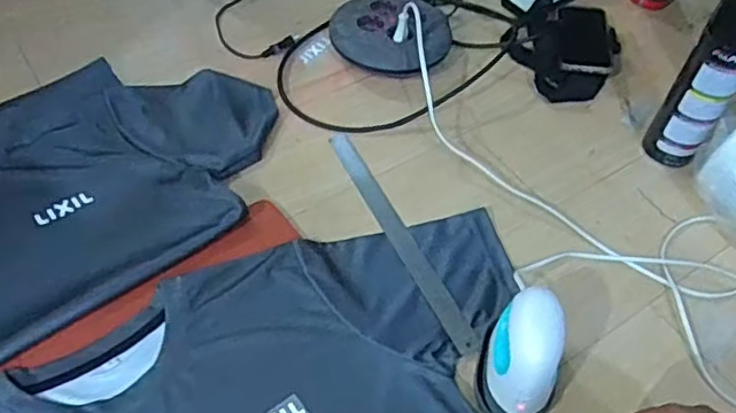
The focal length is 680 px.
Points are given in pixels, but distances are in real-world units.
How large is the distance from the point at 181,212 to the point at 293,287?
0.499 ft

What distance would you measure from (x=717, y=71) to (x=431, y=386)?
1.525 ft

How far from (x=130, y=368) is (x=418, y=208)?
0.355 meters

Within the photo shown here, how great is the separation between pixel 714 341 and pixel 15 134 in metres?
0.829

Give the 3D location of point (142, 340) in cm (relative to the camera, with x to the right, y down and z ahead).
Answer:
(-21.7, 12.9, 65.7)

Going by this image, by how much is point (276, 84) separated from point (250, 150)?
0.410 feet

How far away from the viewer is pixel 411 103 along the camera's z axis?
918 mm

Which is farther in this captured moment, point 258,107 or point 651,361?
point 258,107

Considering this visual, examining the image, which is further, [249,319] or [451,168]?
[451,168]

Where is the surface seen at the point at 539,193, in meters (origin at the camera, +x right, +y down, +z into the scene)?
(0.211, -0.016, 0.835)

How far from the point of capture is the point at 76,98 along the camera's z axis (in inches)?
33.34

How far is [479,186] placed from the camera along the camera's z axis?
0.811m

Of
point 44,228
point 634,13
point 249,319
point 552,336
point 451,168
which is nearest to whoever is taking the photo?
point 552,336

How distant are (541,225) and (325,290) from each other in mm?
263

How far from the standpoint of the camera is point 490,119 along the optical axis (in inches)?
35.28

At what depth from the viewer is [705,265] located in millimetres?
759

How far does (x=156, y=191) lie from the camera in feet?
2.497

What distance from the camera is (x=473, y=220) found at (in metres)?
0.784

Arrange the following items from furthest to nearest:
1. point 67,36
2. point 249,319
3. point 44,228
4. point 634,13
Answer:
1. point 634,13
2. point 67,36
3. point 44,228
4. point 249,319

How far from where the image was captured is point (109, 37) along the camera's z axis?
949 millimetres

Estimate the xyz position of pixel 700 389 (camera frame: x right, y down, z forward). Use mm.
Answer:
(333, 183, 676)

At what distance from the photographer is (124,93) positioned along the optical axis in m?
0.861

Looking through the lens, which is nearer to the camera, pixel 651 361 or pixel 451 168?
pixel 651 361
